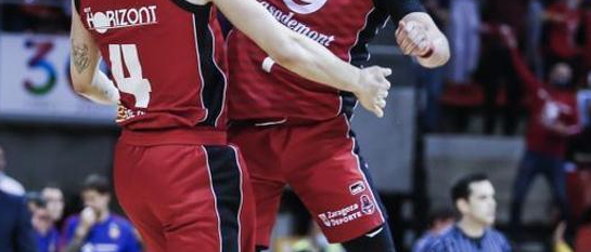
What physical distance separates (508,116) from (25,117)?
5.90m

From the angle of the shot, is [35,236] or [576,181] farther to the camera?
[576,181]

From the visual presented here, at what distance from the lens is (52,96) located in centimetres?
2175

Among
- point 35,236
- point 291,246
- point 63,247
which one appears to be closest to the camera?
point 35,236

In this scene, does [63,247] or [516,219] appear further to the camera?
[516,219]

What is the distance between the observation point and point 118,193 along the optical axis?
723cm

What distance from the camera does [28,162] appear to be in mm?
22100

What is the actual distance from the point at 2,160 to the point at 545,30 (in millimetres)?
7419

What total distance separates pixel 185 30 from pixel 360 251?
1451mm

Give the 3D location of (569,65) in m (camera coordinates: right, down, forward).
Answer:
(3.31, -0.74, 22.23)

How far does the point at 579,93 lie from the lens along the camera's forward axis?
21.3 meters

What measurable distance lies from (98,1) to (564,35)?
53.1 ft

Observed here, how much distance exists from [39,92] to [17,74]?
0.34 metres

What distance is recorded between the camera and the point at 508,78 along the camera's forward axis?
2212cm

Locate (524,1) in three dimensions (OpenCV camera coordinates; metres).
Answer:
(2.86, -1.56, 22.96)

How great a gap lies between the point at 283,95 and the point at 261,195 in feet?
1.44

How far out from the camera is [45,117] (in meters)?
21.8

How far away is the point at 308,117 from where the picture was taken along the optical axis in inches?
301

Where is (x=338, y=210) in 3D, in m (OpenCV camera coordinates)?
(0.18, 0.35, 7.64)

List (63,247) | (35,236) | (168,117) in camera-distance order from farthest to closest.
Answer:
(63,247)
(35,236)
(168,117)

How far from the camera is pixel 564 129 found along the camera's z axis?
2069cm

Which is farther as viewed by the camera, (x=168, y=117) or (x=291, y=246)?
(x=291, y=246)

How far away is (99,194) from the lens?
1484cm
